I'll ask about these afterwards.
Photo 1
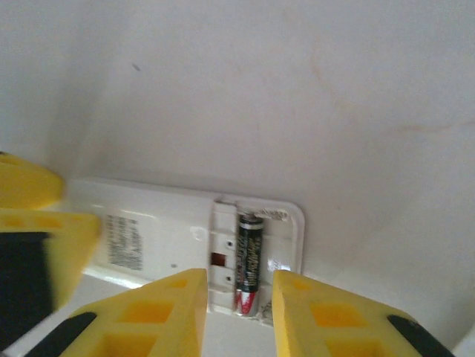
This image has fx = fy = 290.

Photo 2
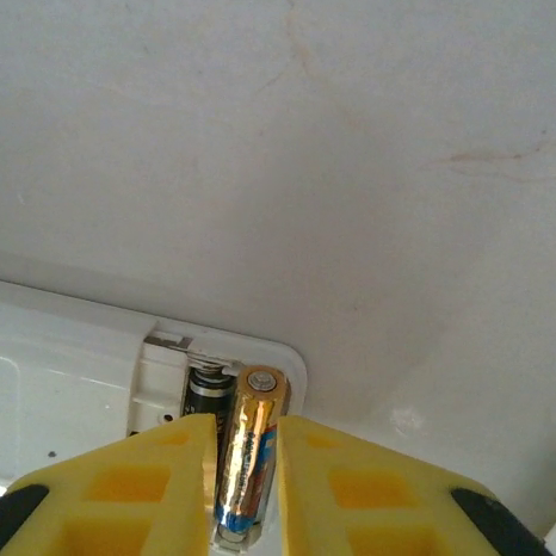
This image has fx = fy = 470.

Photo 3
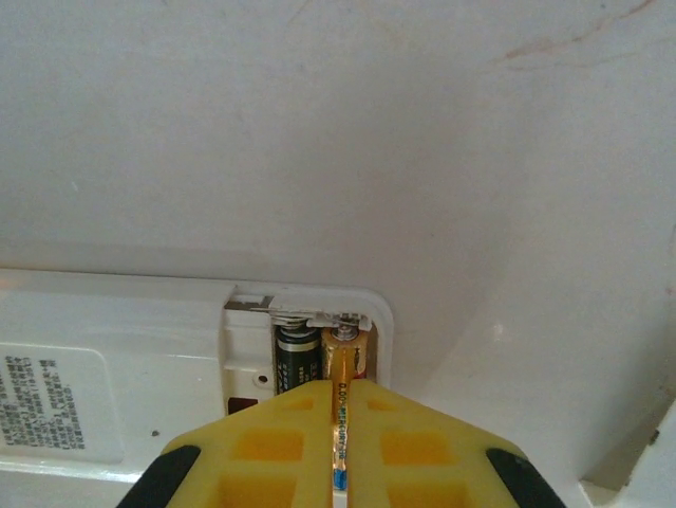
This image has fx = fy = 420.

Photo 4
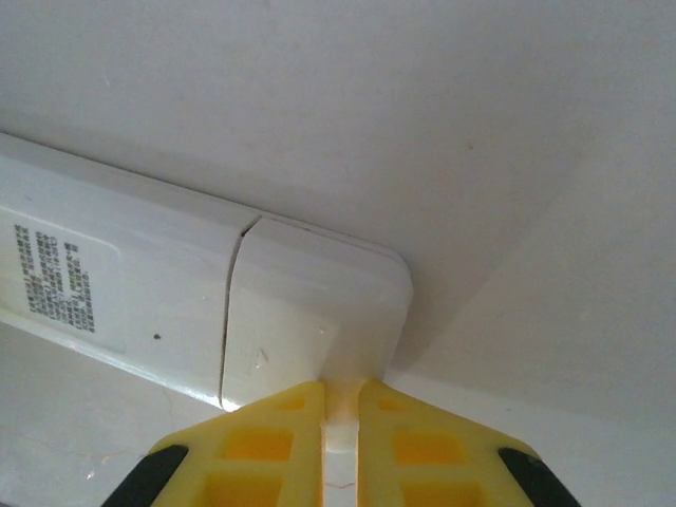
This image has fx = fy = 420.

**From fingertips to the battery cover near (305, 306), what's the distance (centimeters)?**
3

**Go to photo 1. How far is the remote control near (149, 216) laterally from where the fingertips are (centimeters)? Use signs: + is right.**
-4

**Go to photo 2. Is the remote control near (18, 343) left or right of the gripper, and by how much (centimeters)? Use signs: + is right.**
-5

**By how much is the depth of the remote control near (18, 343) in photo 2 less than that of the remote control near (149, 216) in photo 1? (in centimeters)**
3

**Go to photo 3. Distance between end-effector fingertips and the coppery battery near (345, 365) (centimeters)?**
1

